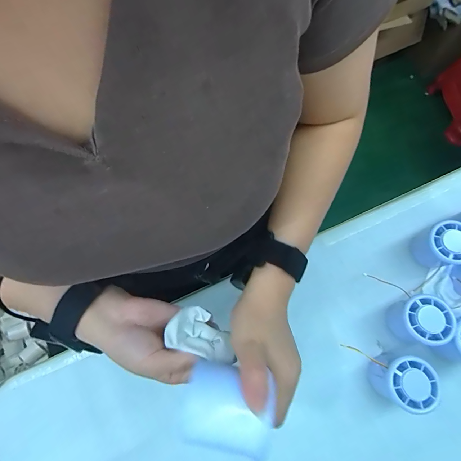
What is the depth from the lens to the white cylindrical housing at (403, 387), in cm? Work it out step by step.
Edges: (370, 360), (438, 403)
Real size parallel to the image plane ≈ 9.4 cm
Size in pixels = sqrt((438 - 370)^2 + (403 - 360)^2) = 80 px
Focal length ≈ 280 px
Distance = focal length * real size / size in pixels = 280 * 9.4 / 80 = 32.9 cm
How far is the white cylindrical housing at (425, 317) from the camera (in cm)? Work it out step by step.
Edges: (386, 320), (456, 320)
Real size parallel to the image plane ≈ 8.7 cm
Size in pixels = 456 - 386 = 70 px
Distance = focal length * real size / size in pixels = 280 * 8.7 / 70 = 34.8 cm
